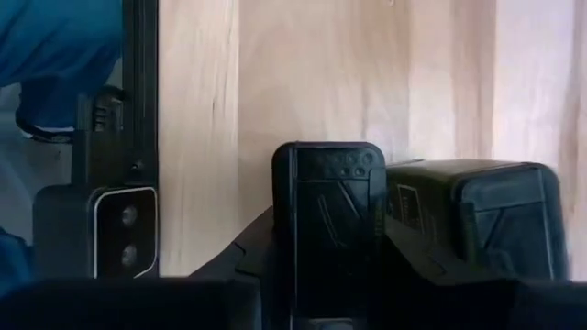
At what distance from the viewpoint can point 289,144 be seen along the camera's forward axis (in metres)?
0.084

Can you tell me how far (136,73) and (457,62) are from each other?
17.6cm

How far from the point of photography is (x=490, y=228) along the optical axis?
82 mm

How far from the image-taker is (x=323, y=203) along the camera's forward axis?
8.2cm

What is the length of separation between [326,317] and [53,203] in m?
0.111

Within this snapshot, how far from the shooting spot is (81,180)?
12.6 cm

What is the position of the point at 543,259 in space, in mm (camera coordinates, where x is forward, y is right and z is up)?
(83, 70, -27)

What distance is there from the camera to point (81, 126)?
12.9cm

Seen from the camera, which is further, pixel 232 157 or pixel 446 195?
pixel 232 157

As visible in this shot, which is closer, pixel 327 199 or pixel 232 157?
pixel 327 199

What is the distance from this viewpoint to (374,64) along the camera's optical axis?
162 mm

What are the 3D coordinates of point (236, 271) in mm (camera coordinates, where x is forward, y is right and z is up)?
(60, -12, -22)

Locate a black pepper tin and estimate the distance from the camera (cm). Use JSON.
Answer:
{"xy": [326, 229], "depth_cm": 8.1}

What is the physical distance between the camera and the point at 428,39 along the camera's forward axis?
0.162 meters

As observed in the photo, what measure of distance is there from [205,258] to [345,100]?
0.381ft

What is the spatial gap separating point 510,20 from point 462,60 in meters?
0.034

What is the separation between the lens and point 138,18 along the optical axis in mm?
163
